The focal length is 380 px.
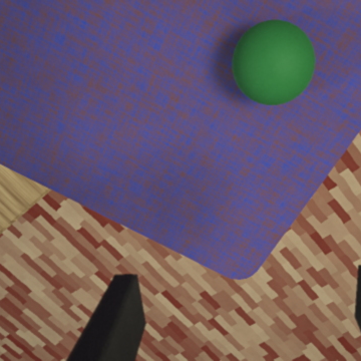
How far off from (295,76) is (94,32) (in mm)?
121

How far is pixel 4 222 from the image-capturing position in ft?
0.974

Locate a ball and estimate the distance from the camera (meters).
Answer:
(273,62), 0.176 meters

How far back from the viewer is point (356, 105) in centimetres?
21.6

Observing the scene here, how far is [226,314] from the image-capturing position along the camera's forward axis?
3.494 feet

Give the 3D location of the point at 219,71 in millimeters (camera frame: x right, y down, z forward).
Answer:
(23, -64, 224)

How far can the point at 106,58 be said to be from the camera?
233 mm

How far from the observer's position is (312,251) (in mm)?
939

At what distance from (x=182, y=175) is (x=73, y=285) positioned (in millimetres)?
958

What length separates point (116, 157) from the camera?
0.258 meters

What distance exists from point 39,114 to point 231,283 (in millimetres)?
859

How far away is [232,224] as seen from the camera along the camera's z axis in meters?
0.262

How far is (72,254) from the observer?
1071 mm

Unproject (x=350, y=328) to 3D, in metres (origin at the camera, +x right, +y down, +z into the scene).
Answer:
(0.468, 0.408, 1.013)
